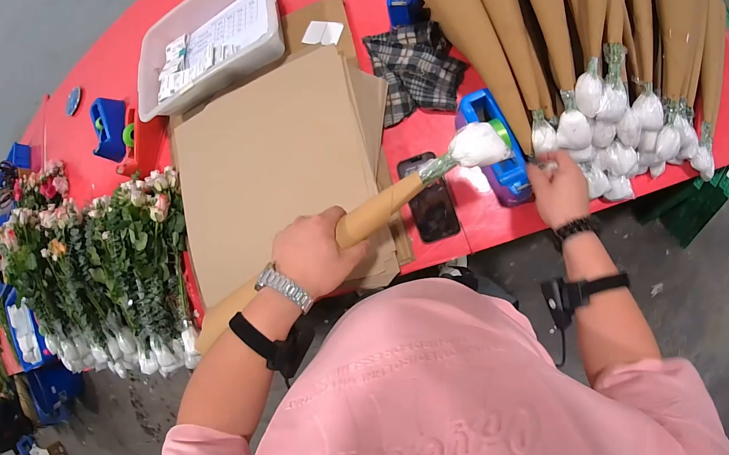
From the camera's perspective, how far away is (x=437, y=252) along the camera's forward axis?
2.133 feet

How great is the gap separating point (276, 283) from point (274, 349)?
0.245ft

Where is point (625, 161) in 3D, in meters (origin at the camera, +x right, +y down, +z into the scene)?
(0.440, -0.125, 0.467)

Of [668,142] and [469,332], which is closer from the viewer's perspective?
[469,332]

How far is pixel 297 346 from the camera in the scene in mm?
418

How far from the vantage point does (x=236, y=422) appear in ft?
1.060

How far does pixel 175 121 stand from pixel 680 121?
3.781ft

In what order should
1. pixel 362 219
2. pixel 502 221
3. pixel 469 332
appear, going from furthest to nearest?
pixel 502 221, pixel 362 219, pixel 469 332

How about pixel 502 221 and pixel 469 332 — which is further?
pixel 502 221

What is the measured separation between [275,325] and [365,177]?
304mm

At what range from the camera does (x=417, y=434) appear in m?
0.220

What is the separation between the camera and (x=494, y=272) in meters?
1.362

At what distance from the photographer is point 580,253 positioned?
36.3 cm

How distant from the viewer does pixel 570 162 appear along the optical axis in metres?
0.404

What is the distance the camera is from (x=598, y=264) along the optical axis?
13.80 inches

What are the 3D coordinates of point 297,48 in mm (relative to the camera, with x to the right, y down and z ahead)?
(-160, -400, 699)

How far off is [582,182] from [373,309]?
316 millimetres

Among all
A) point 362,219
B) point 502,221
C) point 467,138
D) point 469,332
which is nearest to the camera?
point 469,332

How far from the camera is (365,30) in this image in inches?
27.03

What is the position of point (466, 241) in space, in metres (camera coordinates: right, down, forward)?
(0.191, 0.026, 0.634)

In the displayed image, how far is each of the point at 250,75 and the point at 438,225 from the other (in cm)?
53.4

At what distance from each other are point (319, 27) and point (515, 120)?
0.473 m
